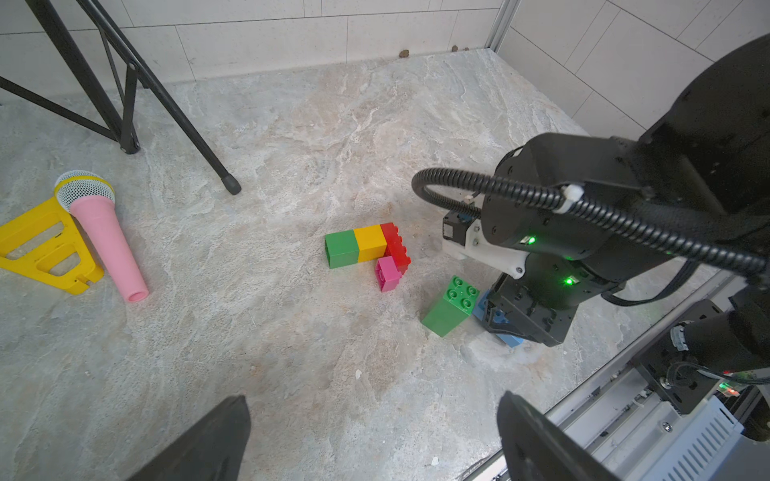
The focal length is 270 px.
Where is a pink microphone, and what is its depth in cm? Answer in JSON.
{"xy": [84, 193], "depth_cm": 30.8}
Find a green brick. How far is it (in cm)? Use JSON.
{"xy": [453, 308], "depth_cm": 27.2}
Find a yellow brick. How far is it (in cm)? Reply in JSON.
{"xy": [370, 237], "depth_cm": 34.7}
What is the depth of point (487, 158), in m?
0.500
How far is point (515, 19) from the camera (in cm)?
70.0
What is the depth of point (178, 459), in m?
0.063
